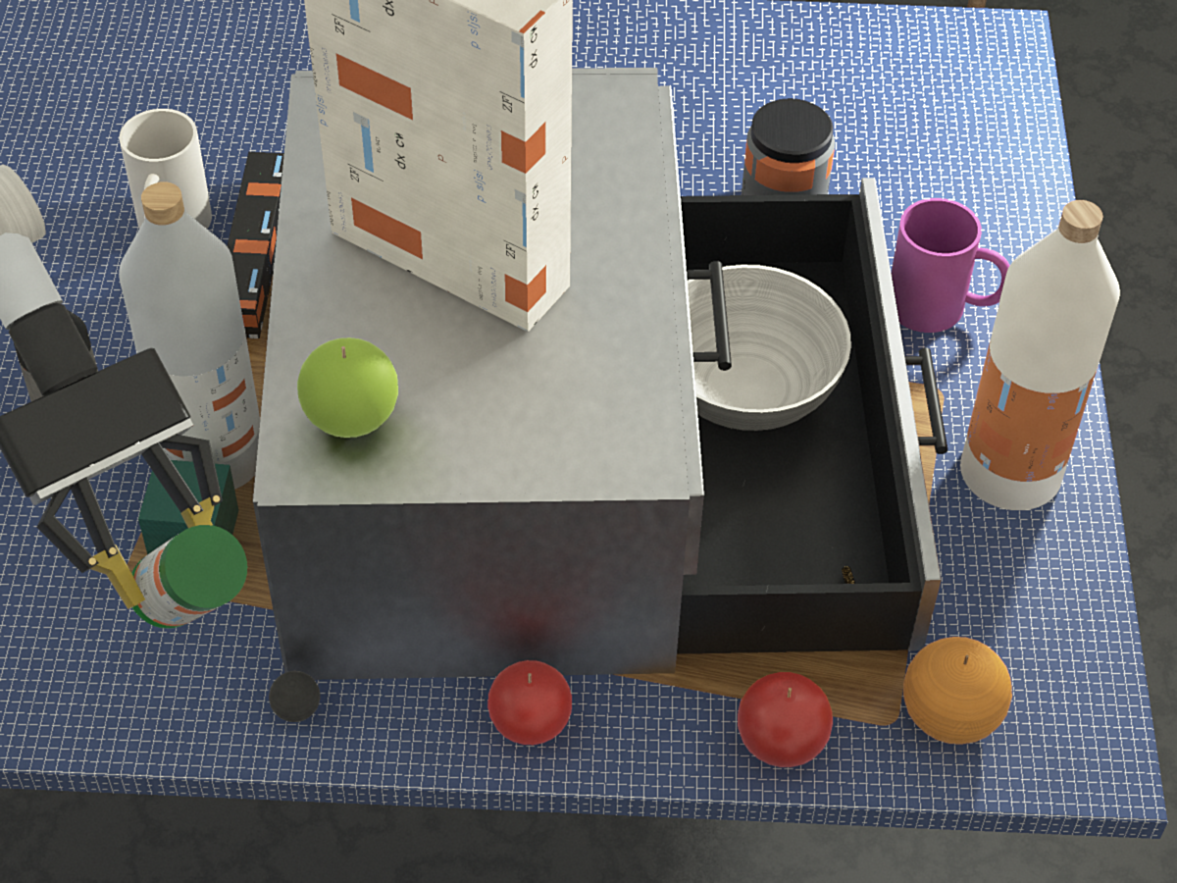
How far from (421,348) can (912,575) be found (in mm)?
419

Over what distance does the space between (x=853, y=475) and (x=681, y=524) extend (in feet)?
1.039

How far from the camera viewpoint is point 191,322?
1607 millimetres

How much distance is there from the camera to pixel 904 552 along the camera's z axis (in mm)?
1638

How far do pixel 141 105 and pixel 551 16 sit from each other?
81.6cm

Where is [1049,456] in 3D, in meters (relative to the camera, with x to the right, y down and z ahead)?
(0.381, 0.013, 1.721)

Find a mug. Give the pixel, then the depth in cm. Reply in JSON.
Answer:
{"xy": [167, 159], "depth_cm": 187.5}

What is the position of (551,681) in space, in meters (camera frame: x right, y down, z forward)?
(-0.028, 0.184, 1.595)

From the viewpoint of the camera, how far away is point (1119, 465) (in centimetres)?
289.0

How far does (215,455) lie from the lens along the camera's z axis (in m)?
1.735

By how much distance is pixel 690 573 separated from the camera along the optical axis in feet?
5.182

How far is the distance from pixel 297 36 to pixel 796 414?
732 mm

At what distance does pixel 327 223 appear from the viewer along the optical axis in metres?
1.656

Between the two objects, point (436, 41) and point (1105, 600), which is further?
point (1105, 600)

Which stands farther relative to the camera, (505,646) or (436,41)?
(505,646)

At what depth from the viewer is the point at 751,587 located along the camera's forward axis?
1611mm

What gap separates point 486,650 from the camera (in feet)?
5.361

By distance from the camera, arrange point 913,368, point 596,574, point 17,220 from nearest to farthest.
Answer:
point 17,220 < point 596,574 < point 913,368

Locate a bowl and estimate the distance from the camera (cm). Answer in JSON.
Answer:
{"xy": [767, 347], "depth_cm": 186.2}
